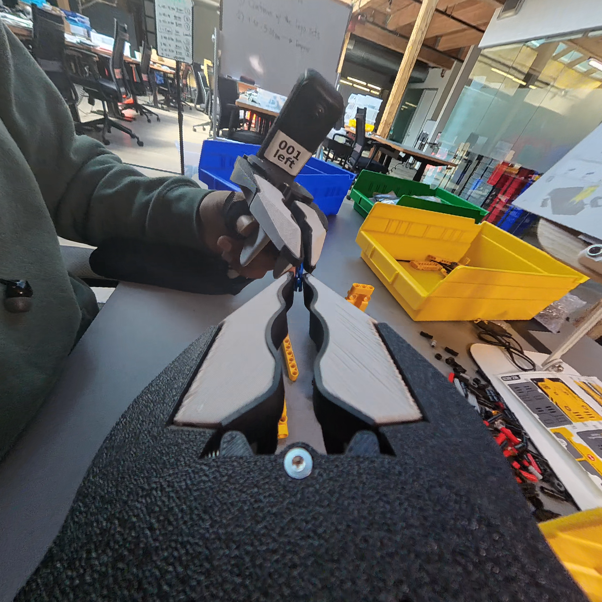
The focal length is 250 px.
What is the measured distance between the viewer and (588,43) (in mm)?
3234

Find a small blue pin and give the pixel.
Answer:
[298, 279]

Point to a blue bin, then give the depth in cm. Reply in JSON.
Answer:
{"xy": [325, 185], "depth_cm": 55.0}

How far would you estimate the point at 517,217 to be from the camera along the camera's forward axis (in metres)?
3.987

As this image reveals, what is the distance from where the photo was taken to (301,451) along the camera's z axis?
5.4 cm

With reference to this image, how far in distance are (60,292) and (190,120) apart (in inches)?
223.32

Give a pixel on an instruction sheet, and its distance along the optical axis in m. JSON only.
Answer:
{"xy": [553, 400], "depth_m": 0.288}

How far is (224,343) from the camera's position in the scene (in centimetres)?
8.7

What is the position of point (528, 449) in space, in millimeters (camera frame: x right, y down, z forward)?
(214, 139, 237)

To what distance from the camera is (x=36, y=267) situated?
186mm

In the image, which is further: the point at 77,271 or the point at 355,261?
the point at 355,261

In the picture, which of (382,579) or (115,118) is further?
(115,118)

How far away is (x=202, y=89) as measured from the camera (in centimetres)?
413.8

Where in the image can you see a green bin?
[407, 195]

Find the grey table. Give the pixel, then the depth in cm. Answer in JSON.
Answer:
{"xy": [146, 325], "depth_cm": 25.2}

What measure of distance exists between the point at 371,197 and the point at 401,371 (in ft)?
2.548

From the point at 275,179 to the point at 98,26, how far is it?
6.078 metres

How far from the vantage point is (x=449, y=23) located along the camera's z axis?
490.7 cm

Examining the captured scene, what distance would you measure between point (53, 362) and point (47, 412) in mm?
36

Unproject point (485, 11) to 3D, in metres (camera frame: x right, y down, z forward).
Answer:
(3.188, -5.000, 4.356)

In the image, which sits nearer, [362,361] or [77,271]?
[362,361]

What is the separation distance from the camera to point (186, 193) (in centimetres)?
27.4
